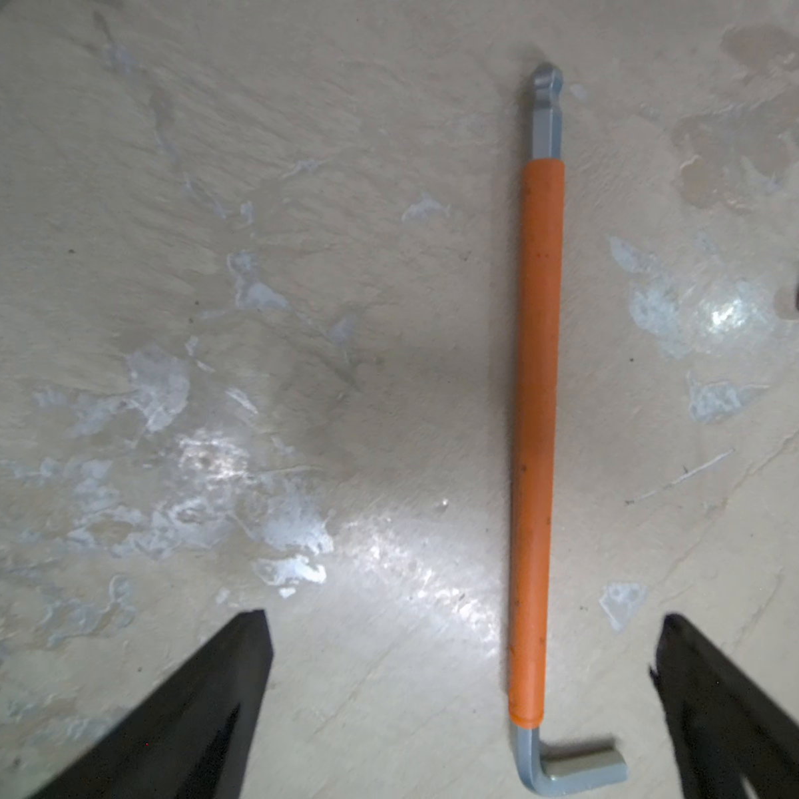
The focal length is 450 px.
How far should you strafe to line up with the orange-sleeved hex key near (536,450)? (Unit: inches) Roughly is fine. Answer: About 1in to the right.
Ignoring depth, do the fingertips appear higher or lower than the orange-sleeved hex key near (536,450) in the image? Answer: In the image, the fingertips appear lower than the orange-sleeved hex key near (536,450).
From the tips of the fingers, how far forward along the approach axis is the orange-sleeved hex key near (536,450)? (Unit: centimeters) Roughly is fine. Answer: Approx. 4cm.
